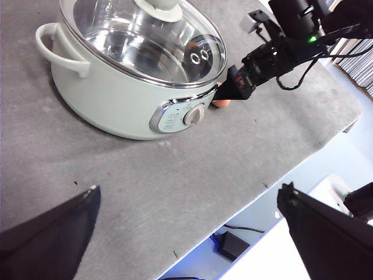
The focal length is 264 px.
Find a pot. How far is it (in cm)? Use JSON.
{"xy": [125, 76], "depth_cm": 30.6}
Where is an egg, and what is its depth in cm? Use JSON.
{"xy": [221, 104], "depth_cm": 54.2}
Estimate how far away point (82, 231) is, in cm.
11.0
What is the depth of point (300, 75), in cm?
80.4
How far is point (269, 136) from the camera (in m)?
0.571
